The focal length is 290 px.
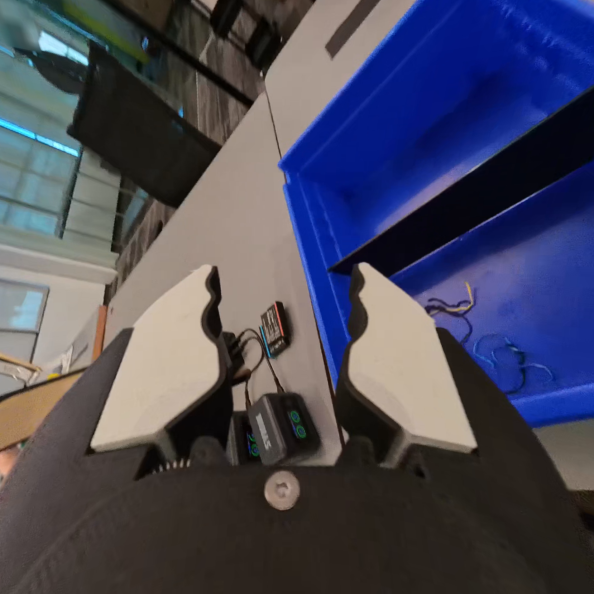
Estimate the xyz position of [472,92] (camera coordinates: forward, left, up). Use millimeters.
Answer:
(279, -166, 197)

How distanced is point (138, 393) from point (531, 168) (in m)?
0.260

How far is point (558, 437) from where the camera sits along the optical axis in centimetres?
20.1

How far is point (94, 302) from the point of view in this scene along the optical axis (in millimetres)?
4426

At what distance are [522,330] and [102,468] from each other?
26.6 cm

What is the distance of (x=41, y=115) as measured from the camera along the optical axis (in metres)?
4.644

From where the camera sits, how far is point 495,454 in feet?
0.198

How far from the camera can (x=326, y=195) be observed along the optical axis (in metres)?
0.341

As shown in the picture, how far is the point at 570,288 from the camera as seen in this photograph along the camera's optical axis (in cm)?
20.9

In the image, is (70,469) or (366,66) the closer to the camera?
(70,469)

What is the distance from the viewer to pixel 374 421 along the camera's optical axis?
0.220ft

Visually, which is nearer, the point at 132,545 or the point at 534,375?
the point at 132,545

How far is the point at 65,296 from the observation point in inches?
164.80

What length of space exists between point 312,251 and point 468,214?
0.128 meters

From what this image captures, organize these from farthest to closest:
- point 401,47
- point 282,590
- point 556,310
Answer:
point 401,47 → point 556,310 → point 282,590

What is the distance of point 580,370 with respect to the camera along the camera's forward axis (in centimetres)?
19.9

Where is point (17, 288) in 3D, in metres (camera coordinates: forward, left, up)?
(3.843, 3.909, 0.135)

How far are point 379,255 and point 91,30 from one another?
6.206 meters

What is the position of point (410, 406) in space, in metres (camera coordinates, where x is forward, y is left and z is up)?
(0.069, -0.026, -0.025)

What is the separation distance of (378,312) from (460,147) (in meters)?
0.268

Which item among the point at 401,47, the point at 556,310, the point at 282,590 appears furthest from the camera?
the point at 401,47

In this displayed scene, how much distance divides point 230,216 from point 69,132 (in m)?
0.874

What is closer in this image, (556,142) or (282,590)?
(282,590)
